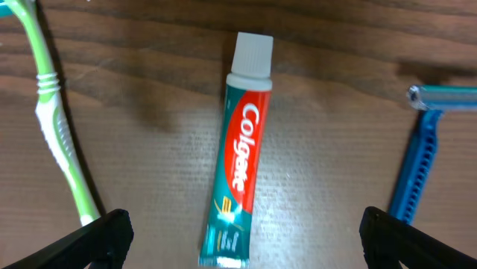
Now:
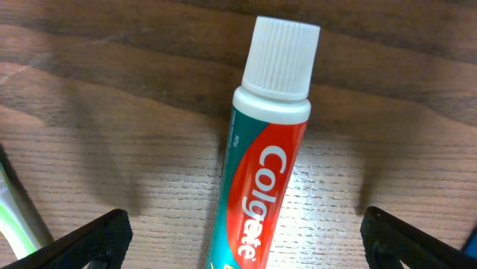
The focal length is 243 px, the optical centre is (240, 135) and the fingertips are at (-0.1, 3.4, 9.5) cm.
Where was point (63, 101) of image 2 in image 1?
[117, 89]
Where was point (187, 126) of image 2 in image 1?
[197, 103]
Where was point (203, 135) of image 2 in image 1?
[208, 109]
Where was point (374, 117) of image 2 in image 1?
[317, 94]
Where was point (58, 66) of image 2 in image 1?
[116, 66]
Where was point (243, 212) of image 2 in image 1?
[234, 152]
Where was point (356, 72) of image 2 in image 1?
[303, 65]
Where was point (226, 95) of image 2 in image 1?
[222, 81]
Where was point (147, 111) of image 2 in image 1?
[172, 94]
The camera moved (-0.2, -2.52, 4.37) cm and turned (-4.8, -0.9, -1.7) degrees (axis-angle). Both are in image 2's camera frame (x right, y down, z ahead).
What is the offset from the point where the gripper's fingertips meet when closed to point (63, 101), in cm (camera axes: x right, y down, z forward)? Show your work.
Match in image 1: (117, 89)
Lens distortion: small
With the camera's turn undone = (117, 89) rotated by (4.8, 0.9, 1.7) degrees = (121, 64)
Parallax in x = 121 - 63 = 58 px
Pixels from centre = 121 - 240 = -119 px
Depth = (focal length * move right - pixels from centre * move ahead) / parallax = (243 * (-0.2) - (-119) * 4.37) / 58 = (-48.6 - (-520.03)) / 58 = 471.43 / 58 = 8.1 cm
Right of the camera = (x - centre x) * depth / focal length = (63 - 240) * 8.1 / 243 = -5.9 cm
Down from the camera = (y - centre y) * depth / focal length = (101 - 135) * 8.1 / 243 = -1.1 cm
Offset = (right, down, depth) - fingertips = (-5.9, -1.1, 8.1) - (-0.1, 3.4, 9.5) = (-5.8, -4.5, -1.4) cm
Between the fingers? no
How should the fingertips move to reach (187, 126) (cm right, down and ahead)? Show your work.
Match in image 1: (197, 103)
Lens distortion: small
With the camera's turn undone = (197, 103) rotated by (4.8, 0.9, 1.7) degrees = (202, 81)
Parallax in y = 81 - 126 = -45 px
Pixels from centre = 81 - 135 = -54 px
Depth = (focal length * move down - pixels from centre * move ahead) / parallax = (243 * (-2.52) - (-54) * 4.37) / (-45) = (-612.36 - (-235.98)) / (-45) = -376.38 / (-45) = 8.4 cm
Right of the camera = (x - centre x) * depth / focal length = (187 - 240) * 8.4 / 243 = -1.8 cm
Down from the camera = (y - centre y) * depth / focal length = (126 - 135) * 8.4 / 243 = -0.3 cm
Offset = (right, down, depth) - fingertips = (-1.8, -0.3, 8.4) - (-0.1, 3.4, 9.5) = (-1.7, -3.7, -1.1) cm
Between the fingers? no
